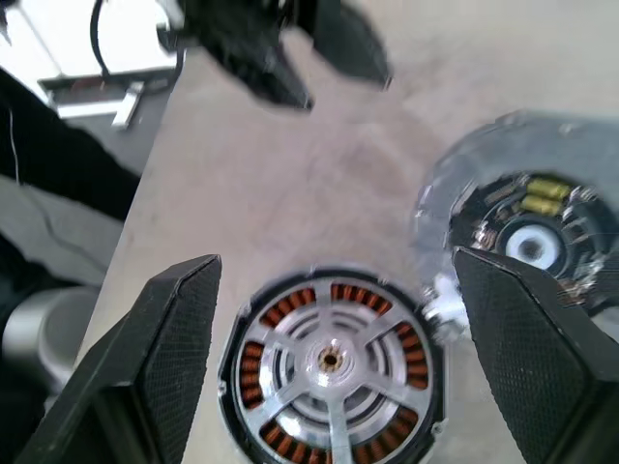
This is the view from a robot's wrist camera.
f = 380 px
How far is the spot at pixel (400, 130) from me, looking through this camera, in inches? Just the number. 10.4
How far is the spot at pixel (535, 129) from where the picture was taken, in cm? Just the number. 12.8
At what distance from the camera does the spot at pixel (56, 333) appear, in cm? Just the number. 32.0
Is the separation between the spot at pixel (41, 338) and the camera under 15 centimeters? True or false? False.
